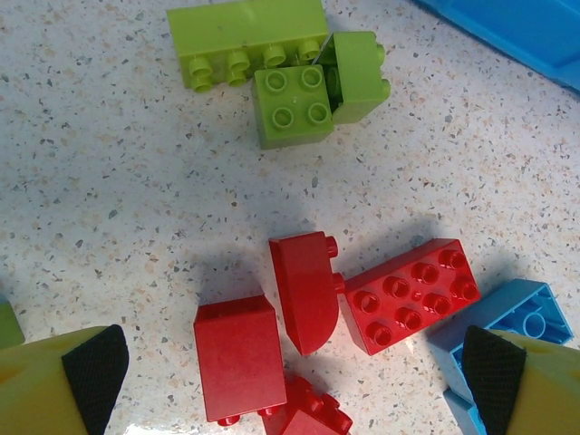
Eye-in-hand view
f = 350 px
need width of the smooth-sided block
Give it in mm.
31
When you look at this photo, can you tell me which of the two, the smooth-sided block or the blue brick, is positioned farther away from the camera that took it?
blue brick
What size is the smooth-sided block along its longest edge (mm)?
45
